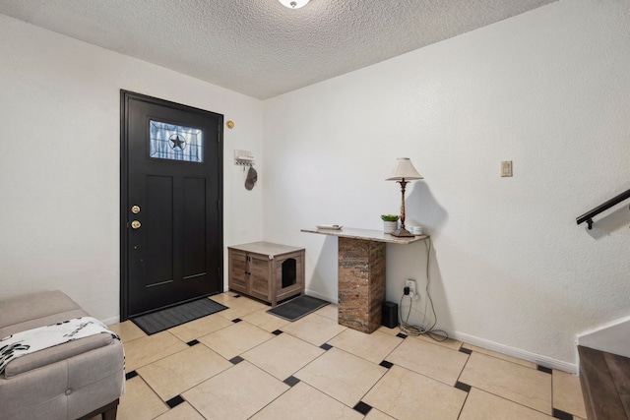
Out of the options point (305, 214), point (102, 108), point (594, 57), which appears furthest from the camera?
point (305, 214)

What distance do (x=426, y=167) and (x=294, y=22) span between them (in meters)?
1.71

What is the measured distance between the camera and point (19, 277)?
7.75 ft

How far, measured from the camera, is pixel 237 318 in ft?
9.98

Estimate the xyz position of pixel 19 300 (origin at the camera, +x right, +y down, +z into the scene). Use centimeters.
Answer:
(-227, 69, 219)

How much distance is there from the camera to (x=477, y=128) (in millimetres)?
2441

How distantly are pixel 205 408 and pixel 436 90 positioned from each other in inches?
121

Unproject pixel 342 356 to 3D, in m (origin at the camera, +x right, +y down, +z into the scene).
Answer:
(0.22, 1.19, 2.32)

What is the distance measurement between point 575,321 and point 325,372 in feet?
6.11

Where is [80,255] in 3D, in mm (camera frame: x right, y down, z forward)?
(-2204, 425, 2682)

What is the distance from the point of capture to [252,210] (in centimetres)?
416

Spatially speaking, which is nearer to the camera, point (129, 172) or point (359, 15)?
point (359, 15)

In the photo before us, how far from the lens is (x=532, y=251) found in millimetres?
2229

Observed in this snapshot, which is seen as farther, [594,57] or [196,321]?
[196,321]

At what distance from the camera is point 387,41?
2615 millimetres

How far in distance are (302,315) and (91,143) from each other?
2.71 meters

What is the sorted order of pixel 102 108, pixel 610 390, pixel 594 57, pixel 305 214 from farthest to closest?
1. pixel 305 214
2. pixel 102 108
3. pixel 594 57
4. pixel 610 390

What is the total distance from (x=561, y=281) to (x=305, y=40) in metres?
2.87

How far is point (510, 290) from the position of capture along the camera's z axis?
2.32 meters

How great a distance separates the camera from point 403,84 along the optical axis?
9.36ft

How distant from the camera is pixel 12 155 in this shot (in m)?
2.31

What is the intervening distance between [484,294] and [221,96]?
370 centimetres

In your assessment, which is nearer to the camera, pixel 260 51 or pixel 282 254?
pixel 260 51
